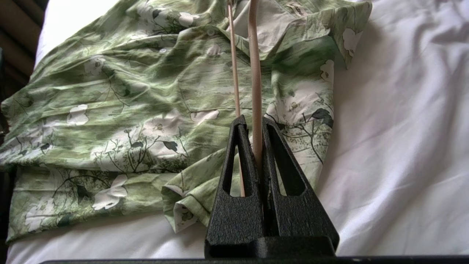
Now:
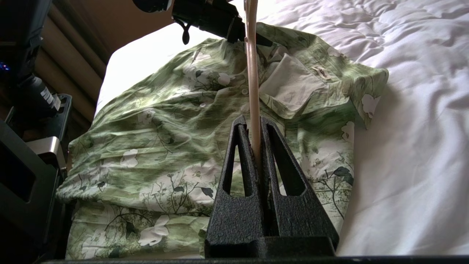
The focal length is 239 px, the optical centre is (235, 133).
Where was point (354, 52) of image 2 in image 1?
out of view
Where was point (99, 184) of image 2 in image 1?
[42, 147]
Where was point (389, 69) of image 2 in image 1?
[372, 2]
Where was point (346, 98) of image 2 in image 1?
[327, 30]
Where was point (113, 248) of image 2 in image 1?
[62, 216]
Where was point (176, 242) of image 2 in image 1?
[136, 203]
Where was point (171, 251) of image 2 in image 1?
[131, 213]
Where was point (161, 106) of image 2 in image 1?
[113, 53]
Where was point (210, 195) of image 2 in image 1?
[174, 149]
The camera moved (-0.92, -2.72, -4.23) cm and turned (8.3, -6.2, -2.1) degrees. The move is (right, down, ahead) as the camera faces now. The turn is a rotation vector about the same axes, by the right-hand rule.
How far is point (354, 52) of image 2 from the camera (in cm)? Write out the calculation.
Same point in image 1: out of view, so can't triangulate
Depth by eye: about 46.1 cm
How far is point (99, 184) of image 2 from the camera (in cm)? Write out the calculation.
Same point in image 1: (42, 147)
Lens distortion: small
Corrected for the turn = (42, 147) rotated by (-8.3, 6.2, 2.1) degrees = (78, 174)
Shift in x = 78 - 99 = -21 px
Pixels from centre = 78 - 235 = -157 px
Depth = (focal length * move right - pixels from centre * move ahead) / shift = (239 * (-0.92) - (-157) * (-4.23)) / (-21) = (-219.88 - 664.11) / (-21) = -883.99 / (-21) = 42.1 cm
